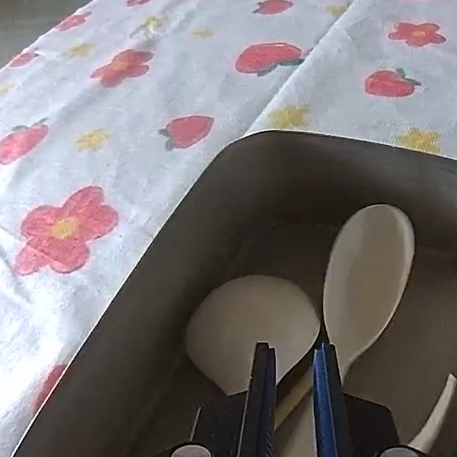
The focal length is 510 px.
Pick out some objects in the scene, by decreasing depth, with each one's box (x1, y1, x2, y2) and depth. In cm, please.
white ladle: [275, 204, 414, 428], 19.0 cm
white ladle: [186, 275, 320, 395], 18.5 cm

